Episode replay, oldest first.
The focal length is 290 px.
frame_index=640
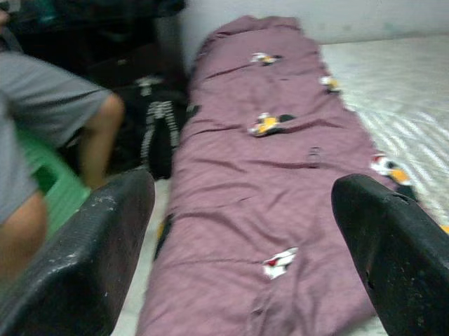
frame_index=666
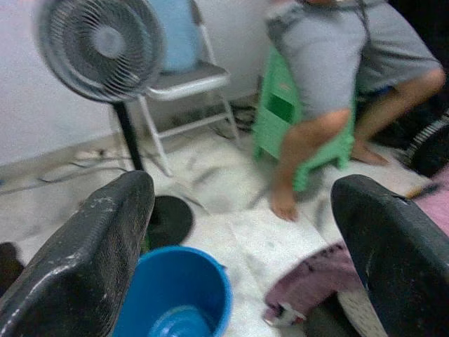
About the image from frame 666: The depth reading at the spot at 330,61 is 81.7 cm.
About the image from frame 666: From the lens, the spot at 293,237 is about 101.0 cm away.
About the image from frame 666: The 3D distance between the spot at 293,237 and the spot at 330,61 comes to 58.4 cm.
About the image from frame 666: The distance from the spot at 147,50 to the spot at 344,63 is 55.0 cm.
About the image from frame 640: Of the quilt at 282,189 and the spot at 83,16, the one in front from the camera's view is the quilt at 282,189.
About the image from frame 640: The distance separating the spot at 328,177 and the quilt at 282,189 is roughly 9.8 cm.
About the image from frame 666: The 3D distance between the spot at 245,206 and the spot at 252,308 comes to 39.0 cm.
